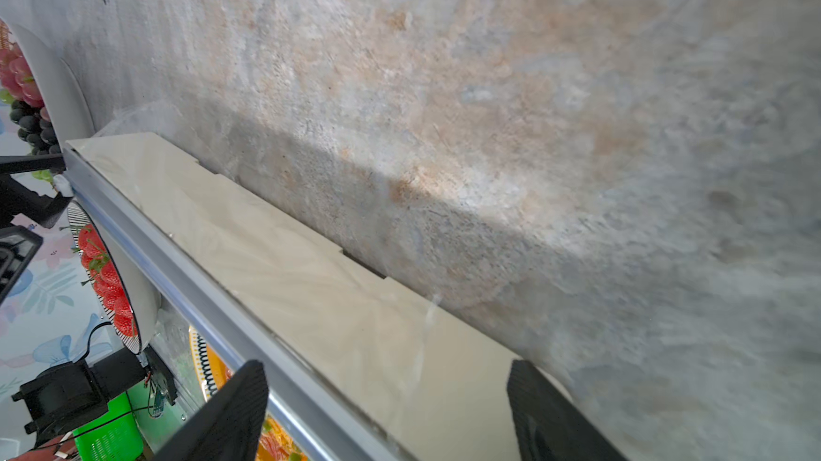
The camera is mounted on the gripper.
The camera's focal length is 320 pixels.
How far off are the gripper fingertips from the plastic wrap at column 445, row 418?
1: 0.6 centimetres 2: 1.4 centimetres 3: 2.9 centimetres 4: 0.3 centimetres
3: 2.9 centimetres
